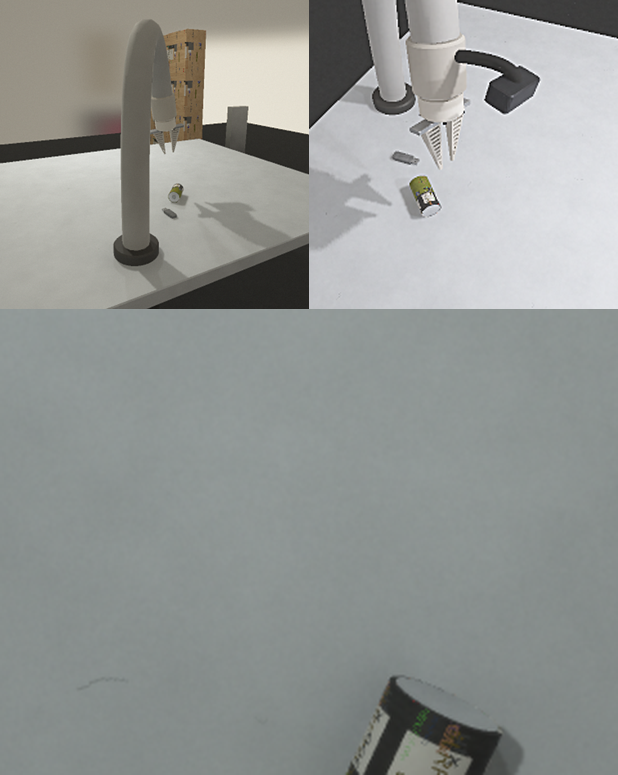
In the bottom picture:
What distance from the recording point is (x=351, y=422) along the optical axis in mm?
259

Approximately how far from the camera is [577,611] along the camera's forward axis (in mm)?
271

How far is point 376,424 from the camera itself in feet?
0.851

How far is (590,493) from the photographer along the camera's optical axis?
0.873 feet

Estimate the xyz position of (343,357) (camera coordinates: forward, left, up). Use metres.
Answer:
(0.256, -0.009, 0.049)

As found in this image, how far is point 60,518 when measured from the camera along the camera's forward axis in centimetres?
25.8

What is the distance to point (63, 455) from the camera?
256 mm

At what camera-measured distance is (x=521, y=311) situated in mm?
257

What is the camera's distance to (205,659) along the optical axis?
266 mm

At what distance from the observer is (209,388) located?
25.6 centimetres
